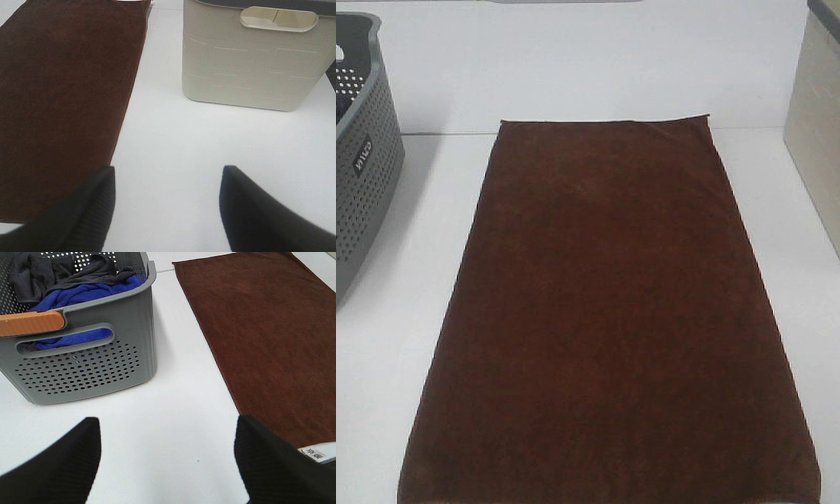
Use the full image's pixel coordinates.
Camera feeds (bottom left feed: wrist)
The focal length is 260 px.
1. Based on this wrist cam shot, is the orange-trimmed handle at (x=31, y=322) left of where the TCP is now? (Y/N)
Y
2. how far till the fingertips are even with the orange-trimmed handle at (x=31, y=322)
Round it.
I'd say 19 centimeters.
